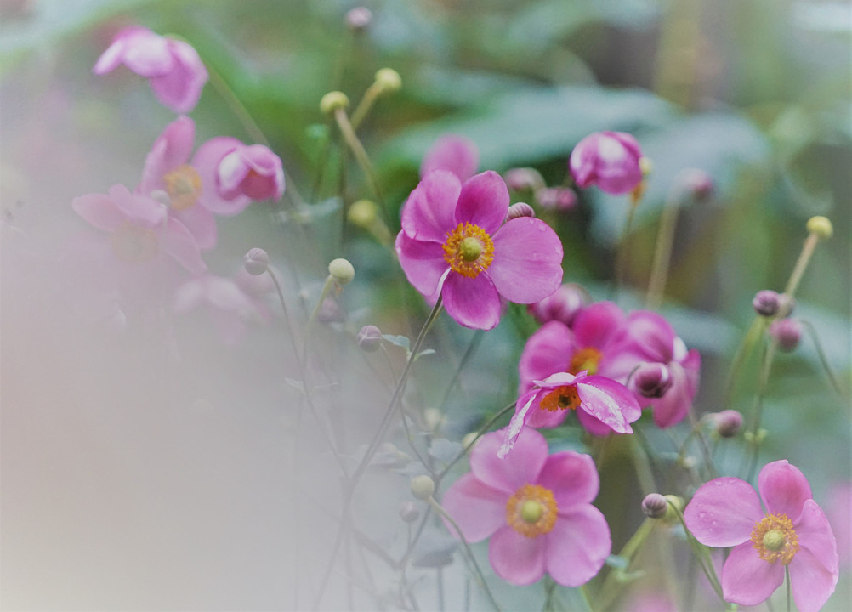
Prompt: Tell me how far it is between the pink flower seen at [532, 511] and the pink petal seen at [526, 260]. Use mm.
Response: 92 millimeters

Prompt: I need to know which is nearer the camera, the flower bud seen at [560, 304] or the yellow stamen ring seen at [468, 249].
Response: the yellow stamen ring

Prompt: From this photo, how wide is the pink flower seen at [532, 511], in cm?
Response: 5.8 centimeters

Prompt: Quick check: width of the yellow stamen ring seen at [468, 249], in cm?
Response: 1.8 centimeters

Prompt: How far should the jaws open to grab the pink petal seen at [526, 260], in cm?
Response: 2.8 centimeters

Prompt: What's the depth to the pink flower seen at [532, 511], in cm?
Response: 42.5 centimeters

